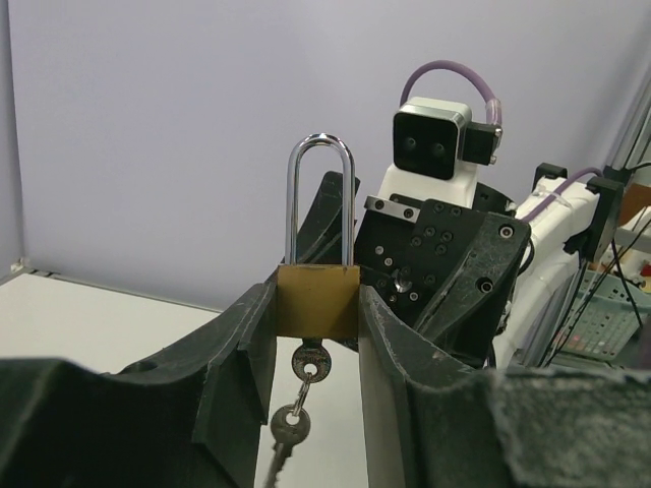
Estimate depth: the brass padlock at (x=317, y=300). Give it in centimetres. Leave out the unit.
Answer: 14.2
Estimate depth: the key at (x=310, y=362). Give it in centimetres. Leave out the unit.
Answer: 15.0
Estimate depth: the surface at (x=459, y=141). Give it in centimetres. Leave out the unit.
Answer: 22.6
Estimate depth: the surface at (x=460, y=413). Give it in centimetres. Leave out the unit.
Answer: 4.1
